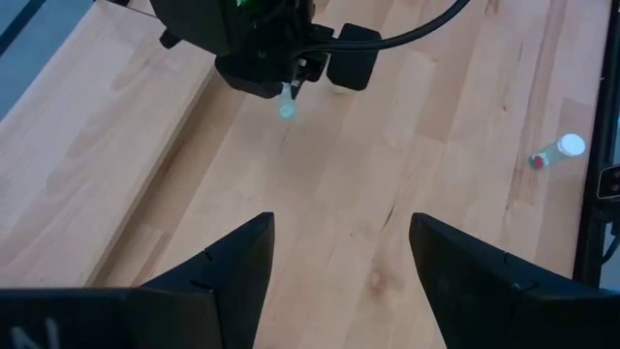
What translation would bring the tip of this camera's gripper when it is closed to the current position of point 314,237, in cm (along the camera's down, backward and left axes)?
(5.5, -27.6, 0.8)

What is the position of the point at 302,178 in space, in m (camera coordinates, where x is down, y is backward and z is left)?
(0.002, -0.407, 0.013)

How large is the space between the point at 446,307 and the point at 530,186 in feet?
1.371

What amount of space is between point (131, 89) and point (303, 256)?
29.8 centimetres

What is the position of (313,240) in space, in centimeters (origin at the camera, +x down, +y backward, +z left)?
(7.8, -38.4, -0.1)

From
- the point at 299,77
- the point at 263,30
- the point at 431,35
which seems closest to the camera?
the point at 263,30

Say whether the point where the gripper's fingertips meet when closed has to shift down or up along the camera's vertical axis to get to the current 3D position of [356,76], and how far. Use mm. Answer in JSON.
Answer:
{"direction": "up", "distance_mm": 109}

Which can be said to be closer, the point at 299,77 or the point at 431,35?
the point at 299,77

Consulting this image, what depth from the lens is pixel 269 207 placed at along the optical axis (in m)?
0.395

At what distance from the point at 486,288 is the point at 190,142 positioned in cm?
41.1

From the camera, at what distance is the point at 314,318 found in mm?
358

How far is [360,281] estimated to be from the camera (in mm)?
372

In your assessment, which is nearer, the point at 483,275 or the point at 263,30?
the point at 483,275

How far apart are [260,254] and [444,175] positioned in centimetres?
37.6

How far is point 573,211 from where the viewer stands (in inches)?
15.86

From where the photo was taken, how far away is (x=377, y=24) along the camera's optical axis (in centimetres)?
48.3

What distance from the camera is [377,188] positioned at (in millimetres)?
406

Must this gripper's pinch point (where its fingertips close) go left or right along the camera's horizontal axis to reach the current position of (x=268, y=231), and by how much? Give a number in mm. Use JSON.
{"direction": "left", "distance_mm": 24}

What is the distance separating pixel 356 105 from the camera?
441mm

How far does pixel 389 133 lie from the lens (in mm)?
429

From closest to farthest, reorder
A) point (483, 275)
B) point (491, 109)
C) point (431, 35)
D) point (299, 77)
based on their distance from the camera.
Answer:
point (483, 275) → point (299, 77) → point (491, 109) → point (431, 35)

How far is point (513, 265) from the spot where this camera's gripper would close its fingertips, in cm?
5.3

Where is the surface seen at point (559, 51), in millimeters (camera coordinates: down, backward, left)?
(-193, -477, -380)

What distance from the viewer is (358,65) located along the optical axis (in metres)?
0.277

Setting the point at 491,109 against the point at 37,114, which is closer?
the point at 37,114

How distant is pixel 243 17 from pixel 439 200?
320mm

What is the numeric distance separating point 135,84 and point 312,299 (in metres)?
0.341
